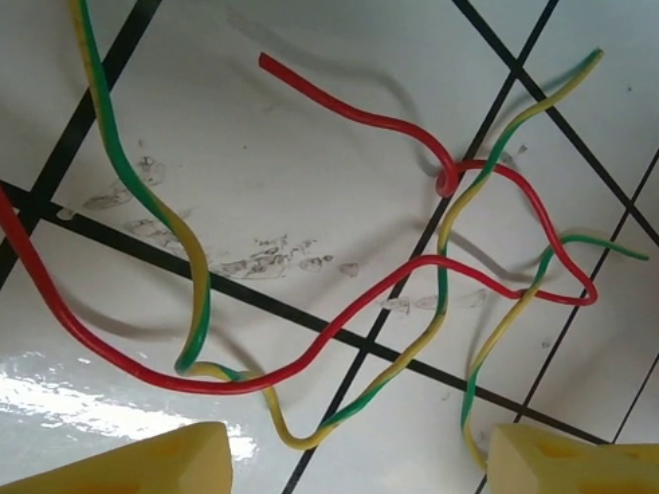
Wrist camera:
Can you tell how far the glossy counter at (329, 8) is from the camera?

Around 12.9 centimeters.

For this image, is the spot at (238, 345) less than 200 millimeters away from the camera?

Yes.

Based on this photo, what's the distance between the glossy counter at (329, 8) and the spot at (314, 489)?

Straight line: 14.3 centimeters.

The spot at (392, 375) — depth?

About 17.4 centimeters.

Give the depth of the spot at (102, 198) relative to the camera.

Roughly 11.5 centimeters.

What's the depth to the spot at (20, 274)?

Its depth is about 11.1 centimeters.

